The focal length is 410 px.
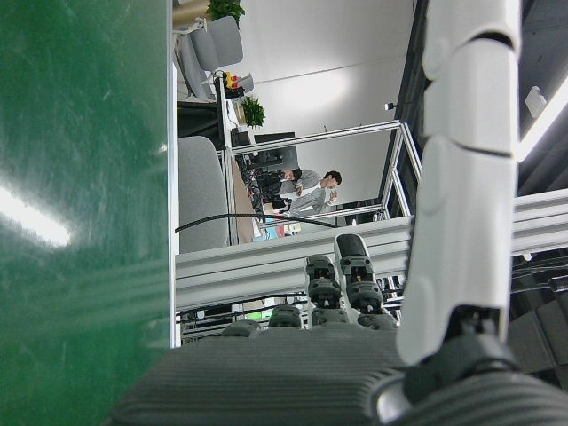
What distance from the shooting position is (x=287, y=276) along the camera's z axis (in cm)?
47.0

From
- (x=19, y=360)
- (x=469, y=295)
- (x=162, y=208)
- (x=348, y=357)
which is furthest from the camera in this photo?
(x=162, y=208)

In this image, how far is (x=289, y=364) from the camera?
3.30 inches

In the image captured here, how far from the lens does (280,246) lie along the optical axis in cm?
47.6

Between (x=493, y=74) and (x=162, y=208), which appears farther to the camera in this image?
(x=162, y=208)

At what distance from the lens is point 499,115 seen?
0.210ft

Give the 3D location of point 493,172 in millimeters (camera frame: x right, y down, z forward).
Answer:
(32, -7, 63)

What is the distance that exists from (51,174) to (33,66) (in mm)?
53

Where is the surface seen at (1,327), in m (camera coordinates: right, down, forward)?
(-0.105, 0.041, 0.151)

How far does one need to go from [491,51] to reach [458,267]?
0.04 m

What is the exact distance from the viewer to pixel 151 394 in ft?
0.26

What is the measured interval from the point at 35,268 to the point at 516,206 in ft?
1.55

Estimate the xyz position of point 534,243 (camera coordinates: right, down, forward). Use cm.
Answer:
(27.5, 3.0, 45.3)

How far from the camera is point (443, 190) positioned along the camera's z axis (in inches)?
2.55

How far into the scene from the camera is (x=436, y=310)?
0.06 meters

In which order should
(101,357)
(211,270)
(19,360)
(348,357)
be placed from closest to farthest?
(348,357) < (19,360) < (101,357) < (211,270)

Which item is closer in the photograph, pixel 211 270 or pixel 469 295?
pixel 469 295

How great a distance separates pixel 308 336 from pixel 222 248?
39.6cm

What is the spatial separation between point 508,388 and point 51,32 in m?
0.26

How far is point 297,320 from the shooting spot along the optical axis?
0.20m

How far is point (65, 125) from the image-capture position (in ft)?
0.71
